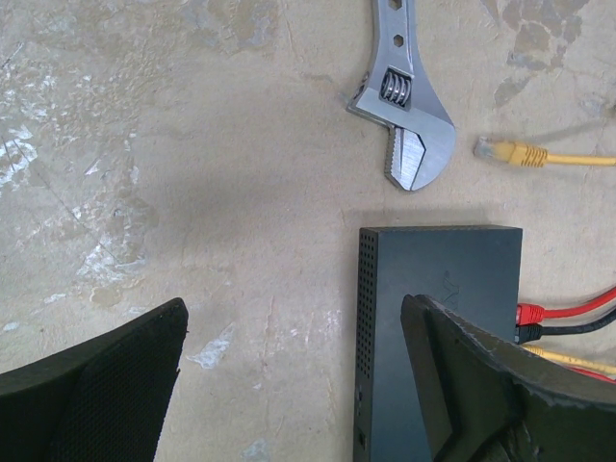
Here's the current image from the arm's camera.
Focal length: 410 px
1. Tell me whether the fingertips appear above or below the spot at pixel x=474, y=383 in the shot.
In the shot, the fingertips are above the spot at pixel x=474, y=383.
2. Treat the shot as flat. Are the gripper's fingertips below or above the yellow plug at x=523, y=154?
In the shot, the gripper's fingertips are below the yellow plug at x=523, y=154.
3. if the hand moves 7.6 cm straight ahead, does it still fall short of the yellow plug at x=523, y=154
Yes.
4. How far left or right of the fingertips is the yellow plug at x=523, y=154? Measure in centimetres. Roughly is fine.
Looks like 14 cm right.
